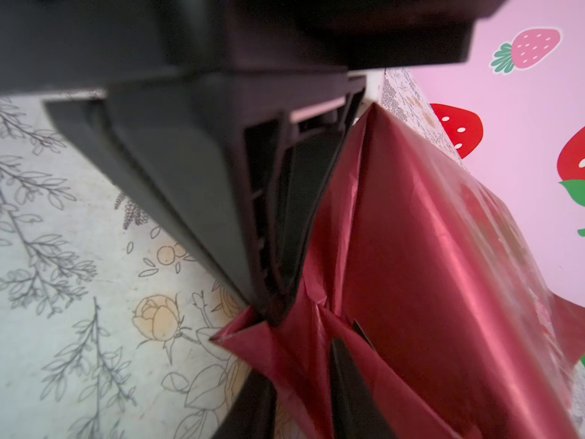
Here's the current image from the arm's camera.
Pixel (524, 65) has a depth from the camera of 43.9 cm.
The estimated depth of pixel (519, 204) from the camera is 45.2 cm.
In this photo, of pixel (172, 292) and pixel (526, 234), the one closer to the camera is pixel (172, 292).
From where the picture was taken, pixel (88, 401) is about 8.9 cm away.
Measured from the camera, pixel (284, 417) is 11.8 cm away.
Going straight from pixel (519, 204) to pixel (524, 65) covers 24.6 cm.
